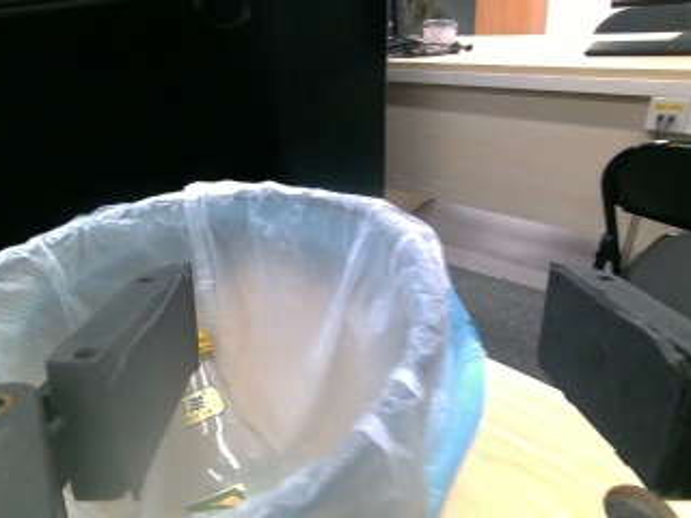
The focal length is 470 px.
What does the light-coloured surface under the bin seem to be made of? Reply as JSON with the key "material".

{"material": "wood"}

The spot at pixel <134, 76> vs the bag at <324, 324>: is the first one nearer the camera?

No.

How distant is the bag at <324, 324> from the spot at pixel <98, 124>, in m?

About 1.30 meters.

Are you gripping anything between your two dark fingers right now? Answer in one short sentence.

No, my fingers are wide apart and I'm not gripping anything.

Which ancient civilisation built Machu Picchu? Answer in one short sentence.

Machu Picchu was built by the Inca.

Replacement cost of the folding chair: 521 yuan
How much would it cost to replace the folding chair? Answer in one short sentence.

Replacing the folding chair would cost 521 yuan.

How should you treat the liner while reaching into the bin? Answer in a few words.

Move slowly and avoid snagging it.

